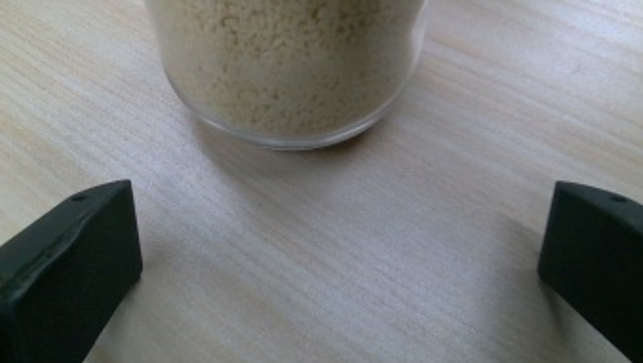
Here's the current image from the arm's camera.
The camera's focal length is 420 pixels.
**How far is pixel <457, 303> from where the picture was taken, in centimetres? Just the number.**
11.2

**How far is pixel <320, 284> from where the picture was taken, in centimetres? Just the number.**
11.2

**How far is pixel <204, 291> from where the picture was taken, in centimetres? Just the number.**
11.0

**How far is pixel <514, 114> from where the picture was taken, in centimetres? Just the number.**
14.0

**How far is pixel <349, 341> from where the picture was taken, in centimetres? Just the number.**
10.6

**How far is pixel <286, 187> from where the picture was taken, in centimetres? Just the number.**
12.5

